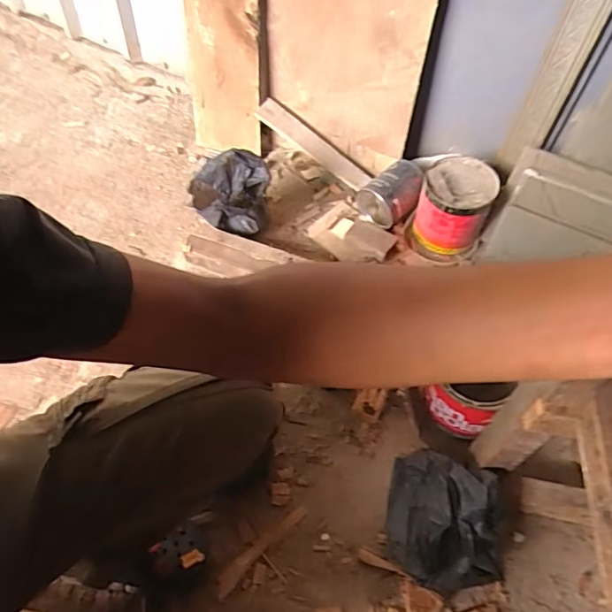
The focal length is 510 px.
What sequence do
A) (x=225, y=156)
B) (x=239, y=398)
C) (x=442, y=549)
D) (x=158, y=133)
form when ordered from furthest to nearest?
(x=158, y=133), (x=225, y=156), (x=442, y=549), (x=239, y=398)

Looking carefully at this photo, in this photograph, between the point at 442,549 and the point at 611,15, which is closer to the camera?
the point at 442,549

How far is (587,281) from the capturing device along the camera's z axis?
241mm

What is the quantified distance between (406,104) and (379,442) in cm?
72.0

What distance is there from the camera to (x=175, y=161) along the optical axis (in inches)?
52.82

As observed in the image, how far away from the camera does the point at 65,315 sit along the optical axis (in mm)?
267

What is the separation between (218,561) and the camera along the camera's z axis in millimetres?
790

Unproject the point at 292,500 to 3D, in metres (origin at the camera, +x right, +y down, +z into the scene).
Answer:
(-0.023, 0.322, 0.847)

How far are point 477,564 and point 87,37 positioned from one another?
175.2cm

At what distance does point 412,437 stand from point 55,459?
0.625 m

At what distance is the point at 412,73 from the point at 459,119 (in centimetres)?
16.8

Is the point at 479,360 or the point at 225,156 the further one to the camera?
the point at 225,156

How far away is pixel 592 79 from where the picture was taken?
0.952 m

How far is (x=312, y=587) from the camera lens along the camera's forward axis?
0.781 m

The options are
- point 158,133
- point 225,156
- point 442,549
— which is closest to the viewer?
point 442,549

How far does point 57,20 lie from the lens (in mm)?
1605

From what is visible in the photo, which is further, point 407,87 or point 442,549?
point 407,87

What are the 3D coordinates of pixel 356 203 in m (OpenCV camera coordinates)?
(0.120, -0.241, 1.204)

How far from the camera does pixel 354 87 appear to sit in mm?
1149

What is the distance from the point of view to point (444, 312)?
0.280 m

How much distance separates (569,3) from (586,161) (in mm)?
289

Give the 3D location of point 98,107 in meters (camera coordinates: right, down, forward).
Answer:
(-0.585, -0.560, 1.440)

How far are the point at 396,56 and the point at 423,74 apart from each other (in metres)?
0.067
